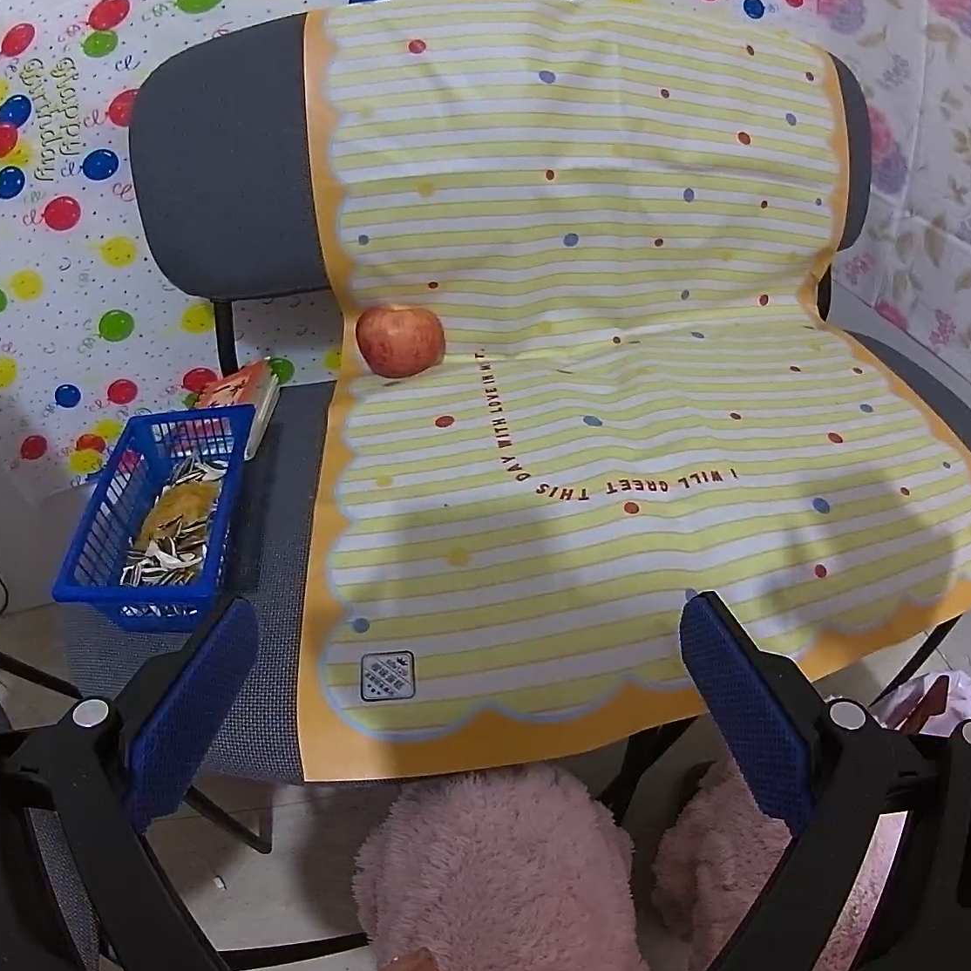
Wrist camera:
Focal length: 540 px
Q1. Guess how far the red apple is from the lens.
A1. 47.2 cm.

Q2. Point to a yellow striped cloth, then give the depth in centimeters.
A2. [592, 469], 36.0 cm

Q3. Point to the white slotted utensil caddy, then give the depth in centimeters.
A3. I can't spot any white slotted utensil caddy.

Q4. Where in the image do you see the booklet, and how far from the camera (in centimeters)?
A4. [243, 386], 44.8 cm

